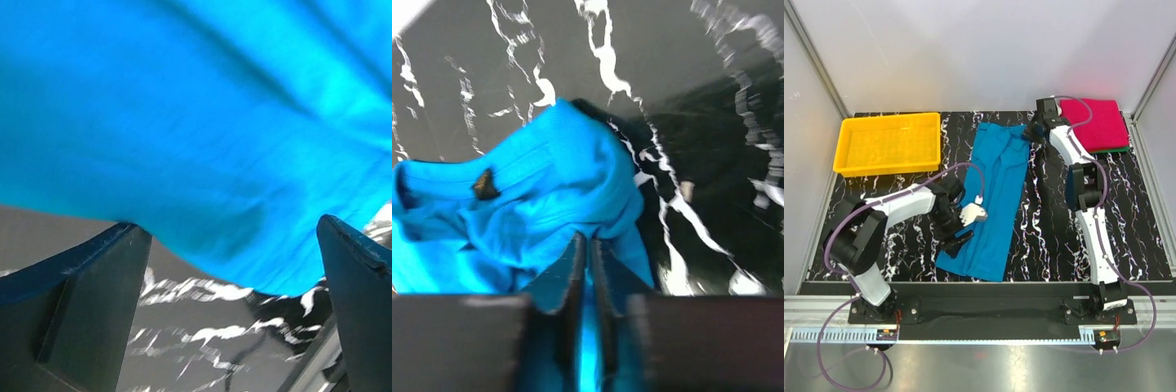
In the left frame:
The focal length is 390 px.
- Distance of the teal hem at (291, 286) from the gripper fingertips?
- Around 7 cm, I'd say.
